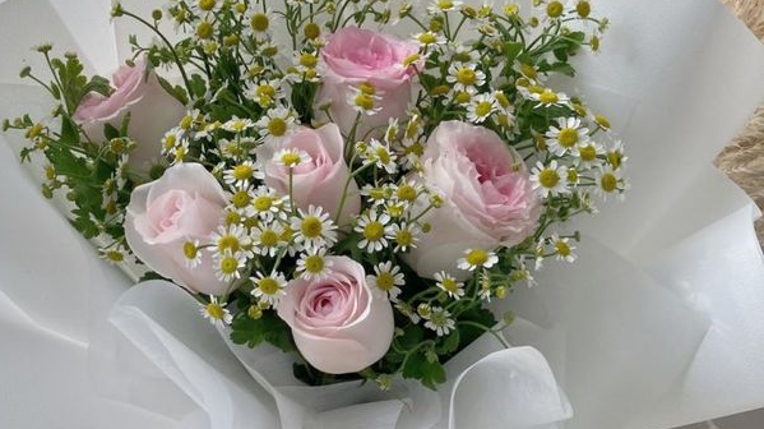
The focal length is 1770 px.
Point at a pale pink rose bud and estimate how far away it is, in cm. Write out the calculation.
Position in the image: (472, 197)
Opposite edges: (455, 271), (486, 128)
Size in the image = sqrt((486 - 455)**2 + (271 - 128)**2) = 146 px
True size ~ 6.3 cm
Distance = focal length * true size / size in the image = 1770 * 6.3 / 146 = 76.4 cm
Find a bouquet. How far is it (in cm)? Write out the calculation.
Position in the image: (330, 156)
Opposite edges: (9, 120), (621, 192)
Size in the image = sqrt((621 - 9)**2 + (192 - 120)**2) = 616 px
True size ~ 27.6 cm
Distance = focal length * true size / size in the image = 1770 * 27.6 / 616 = 79.3 cm
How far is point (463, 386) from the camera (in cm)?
79.6
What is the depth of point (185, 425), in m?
0.785
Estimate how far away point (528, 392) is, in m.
0.767
